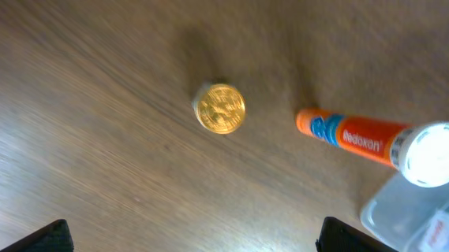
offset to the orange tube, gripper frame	109 millimetres to the right, 3 millimetres up, 81 millimetres forward.
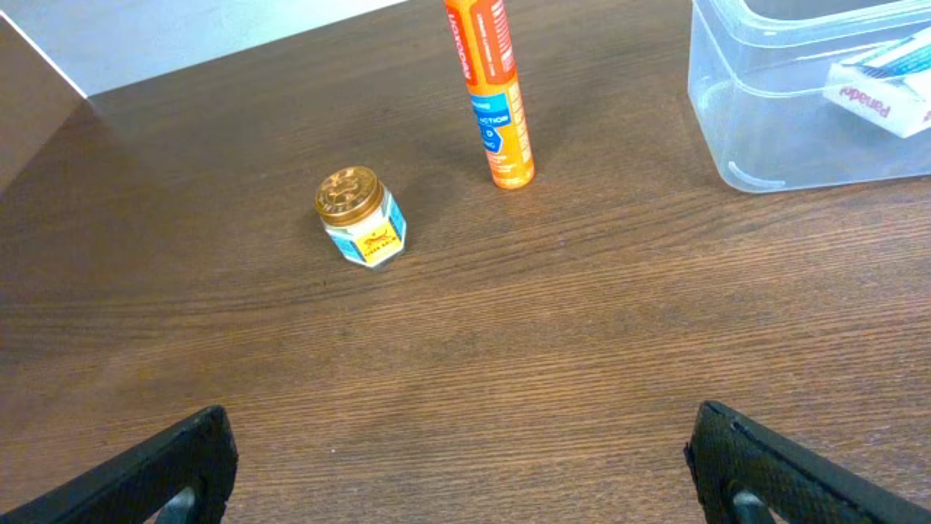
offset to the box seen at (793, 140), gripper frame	161 millimetres to the right, 25 millimetres up, 162 millimetres forward.
